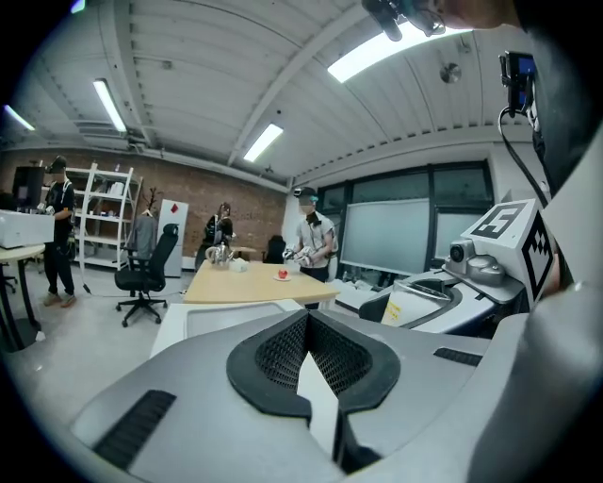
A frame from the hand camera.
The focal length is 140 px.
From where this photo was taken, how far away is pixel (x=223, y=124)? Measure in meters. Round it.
The distance from the camera to pixel (x=223, y=124) is 1.84 meters.
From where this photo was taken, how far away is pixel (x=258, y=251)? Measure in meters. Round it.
The distance from the camera to pixel (x=258, y=251) is 3.88 meters.
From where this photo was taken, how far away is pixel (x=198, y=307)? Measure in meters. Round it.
The distance from the camera to pixel (x=198, y=307) is 0.47 meters.
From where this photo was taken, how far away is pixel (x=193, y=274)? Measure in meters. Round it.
The distance from the camera to pixel (x=193, y=274) is 2.71 meters.
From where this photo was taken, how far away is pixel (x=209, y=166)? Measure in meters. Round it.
The distance from the camera to pixel (x=209, y=166) is 2.64 meters.
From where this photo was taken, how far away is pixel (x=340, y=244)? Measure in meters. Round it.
The distance from the camera to pixel (x=340, y=244) is 2.99 meters.
